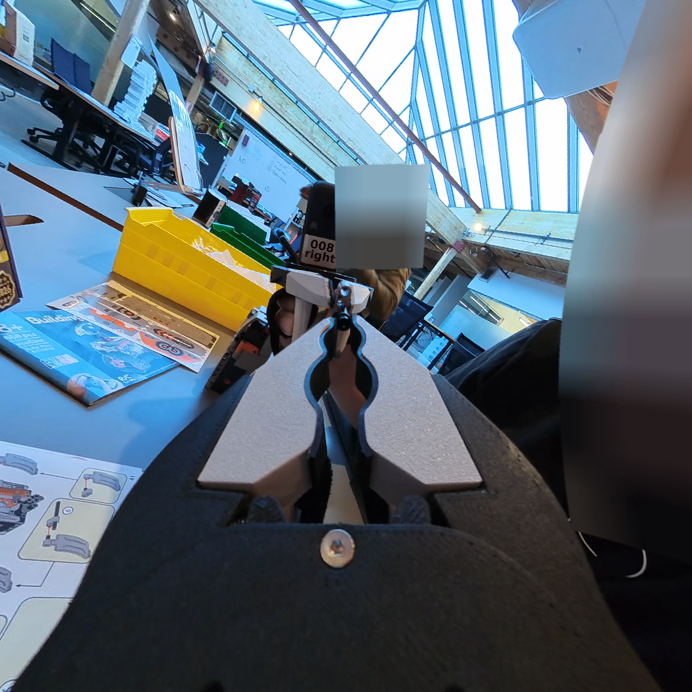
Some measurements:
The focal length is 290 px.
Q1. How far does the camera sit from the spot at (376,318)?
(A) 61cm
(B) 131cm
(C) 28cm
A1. B

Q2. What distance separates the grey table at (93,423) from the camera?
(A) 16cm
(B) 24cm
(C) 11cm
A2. B

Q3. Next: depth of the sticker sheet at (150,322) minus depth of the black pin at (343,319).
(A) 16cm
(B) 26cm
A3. B

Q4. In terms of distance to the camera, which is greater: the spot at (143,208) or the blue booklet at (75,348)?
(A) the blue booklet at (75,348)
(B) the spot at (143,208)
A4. B

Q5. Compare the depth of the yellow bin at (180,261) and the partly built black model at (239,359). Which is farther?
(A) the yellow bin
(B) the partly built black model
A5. A

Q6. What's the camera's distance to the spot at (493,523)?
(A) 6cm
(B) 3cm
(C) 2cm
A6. A

